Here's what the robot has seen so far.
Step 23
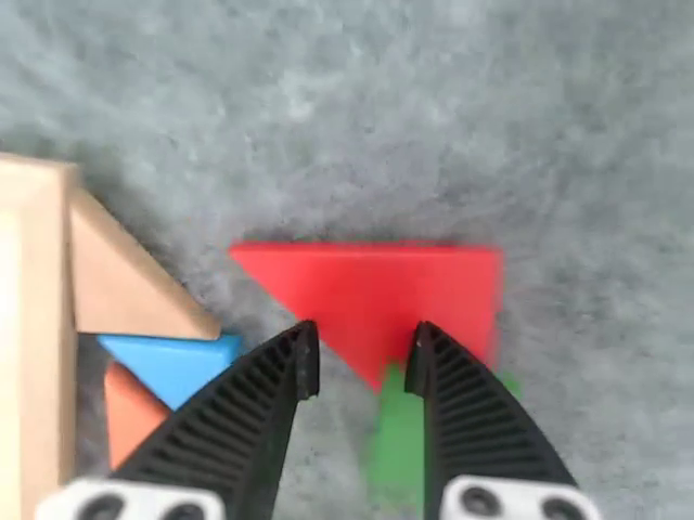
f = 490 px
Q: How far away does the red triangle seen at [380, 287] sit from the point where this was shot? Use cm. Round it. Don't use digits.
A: Thirteen centimetres
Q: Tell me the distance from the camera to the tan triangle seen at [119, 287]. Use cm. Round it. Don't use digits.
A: Twelve centimetres
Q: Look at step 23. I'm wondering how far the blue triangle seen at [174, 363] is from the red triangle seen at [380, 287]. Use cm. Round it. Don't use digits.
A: Six centimetres
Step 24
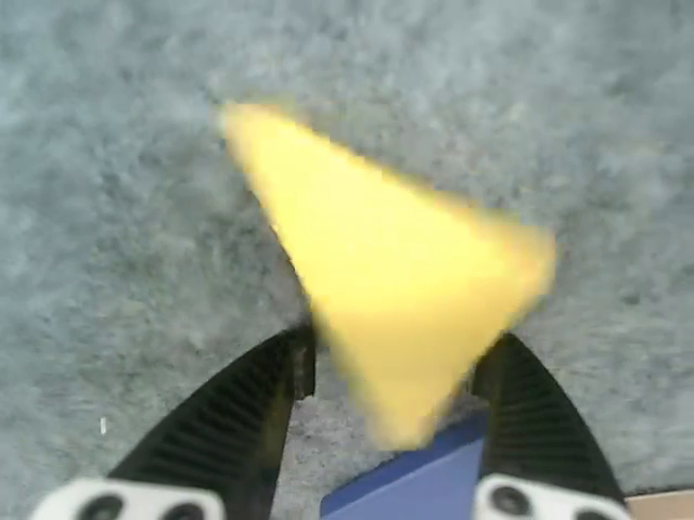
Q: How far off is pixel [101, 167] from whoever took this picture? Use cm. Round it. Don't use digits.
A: Nine centimetres
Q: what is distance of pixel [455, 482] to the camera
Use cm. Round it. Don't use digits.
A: Thirteen centimetres
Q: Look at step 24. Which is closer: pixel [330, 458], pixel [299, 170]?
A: Pixel [299, 170]
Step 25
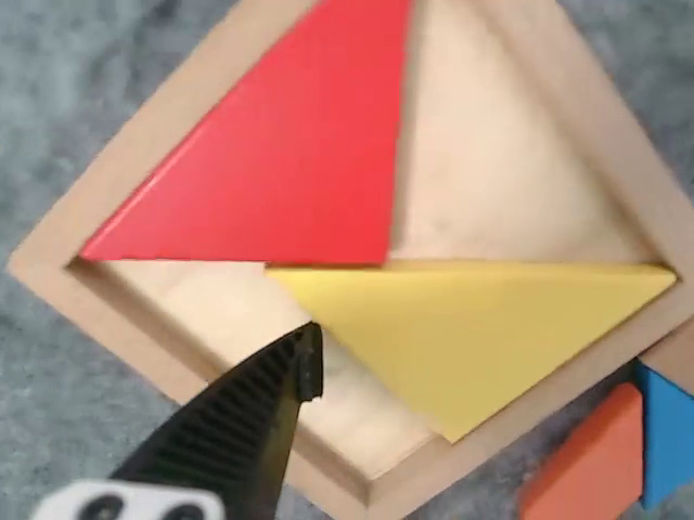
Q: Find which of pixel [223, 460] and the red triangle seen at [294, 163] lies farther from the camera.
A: The red triangle seen at [294, 163]
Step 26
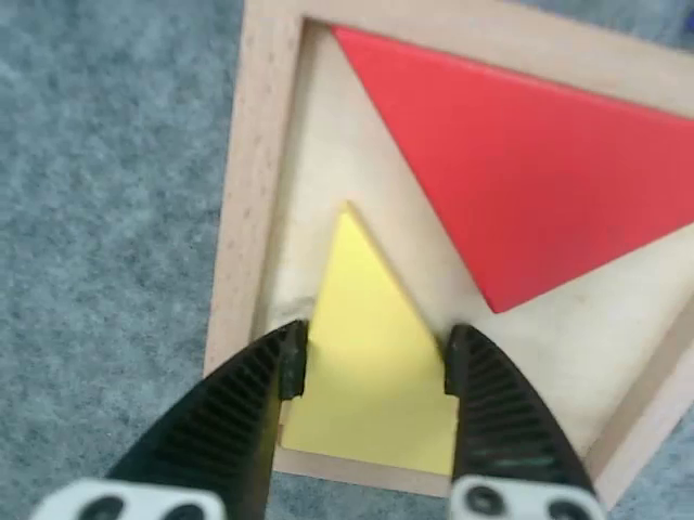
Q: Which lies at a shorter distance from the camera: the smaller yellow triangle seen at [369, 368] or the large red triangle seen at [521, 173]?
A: The large red triangle
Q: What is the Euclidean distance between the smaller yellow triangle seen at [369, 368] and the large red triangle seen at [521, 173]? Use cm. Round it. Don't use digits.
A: Six centimetres
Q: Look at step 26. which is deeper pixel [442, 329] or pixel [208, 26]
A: Pixel [442, 329]
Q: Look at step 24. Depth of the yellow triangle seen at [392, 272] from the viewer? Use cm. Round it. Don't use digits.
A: Ten centimetres
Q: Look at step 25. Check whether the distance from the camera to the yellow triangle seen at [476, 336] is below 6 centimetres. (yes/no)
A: No
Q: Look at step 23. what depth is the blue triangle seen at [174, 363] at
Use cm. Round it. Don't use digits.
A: Thirteen centimetres
